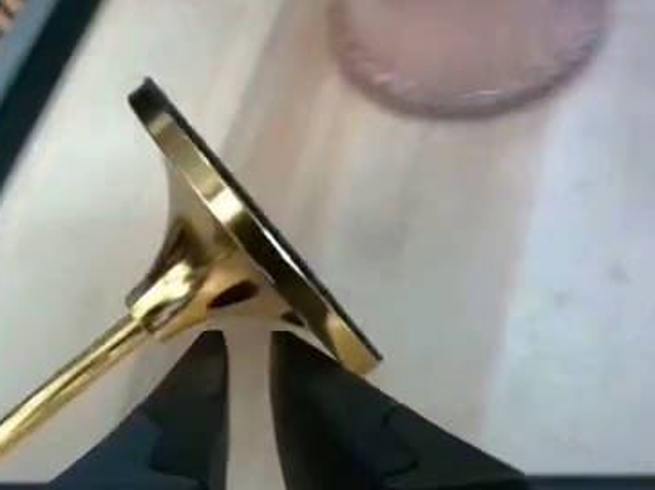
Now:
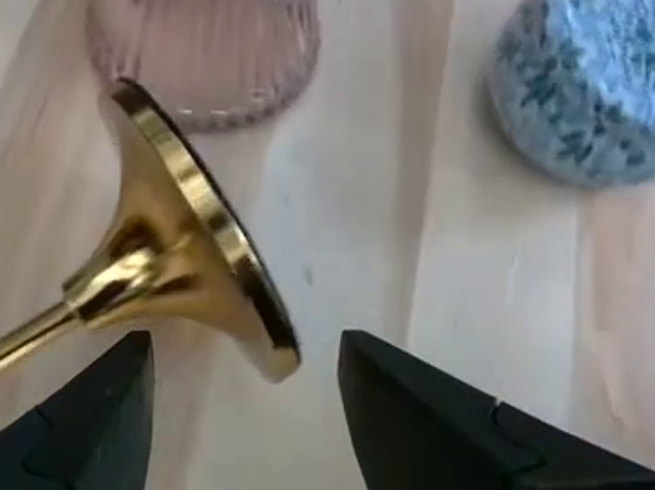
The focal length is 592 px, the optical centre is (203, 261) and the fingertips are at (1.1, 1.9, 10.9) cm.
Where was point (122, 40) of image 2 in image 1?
[371, 31]
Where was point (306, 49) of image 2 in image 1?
[591, 13]
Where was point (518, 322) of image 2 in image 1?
out of view
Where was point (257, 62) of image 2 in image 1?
[529, 34]
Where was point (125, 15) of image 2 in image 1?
[373, 7]
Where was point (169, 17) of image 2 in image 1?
[423, 0]
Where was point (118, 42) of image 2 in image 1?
[367, 33]
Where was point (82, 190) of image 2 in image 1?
[329, 187]
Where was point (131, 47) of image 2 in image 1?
[383, 36]
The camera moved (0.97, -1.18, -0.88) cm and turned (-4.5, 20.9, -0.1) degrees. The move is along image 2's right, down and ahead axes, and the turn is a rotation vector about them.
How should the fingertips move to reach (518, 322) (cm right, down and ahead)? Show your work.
In image 1: out of view, so can't triangulate
Depth ~ 15.3 cm
Right of the camera = (x - centre x) * depth / focal length = (518 - 203) * 15.3 / 592 = 8.1 cm
Down from the camera = (y - centre y) * depth / focal length = (322 - 261) * 15.3 / 592 = 1.6 cm
Offset = (right, down, depth) - fingertips = (8.1, 1.6, 15.3) - (1.1, 1.9, 10.9) = (7.0, -0.3, 4.4) cm
Between the fingers? no
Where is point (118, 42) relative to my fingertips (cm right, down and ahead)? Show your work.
In image 1: (367, 33)
Lens distortion: small
With the camera's turn undone = (367, 33) rotated by (4.5, -20.9, 0.1) degrees = (149, -14)
Disparity in y = -14 - 42 = -56 px
Pixels from centre = -14 - 261 = -275 px
Depth = (focal length * move down - pixels from centre * move ahead) / disparity = (592 * (-1.18) - (-275) * (-0.88)) / (-56) = (-698.56 - 242) / (-56) = -940.56 / (-56) = 16.8 cm
Right of the camera = (x - centre x) * depth / focal length = (118 - 203) * 16.8 / 592 = -2.4 cm
Down from the camera = (y - centre y) * depth / focal length = (42 - 261) * 16.8 / 592 = -6.2 cm
Offset = (right, down, depth) - fingertips = (-2.4, -6.2, 16.8) - (1.1, 1.9, 10.9) = (-3.5, -8.1, 5.9) cm
Between the fingers? no
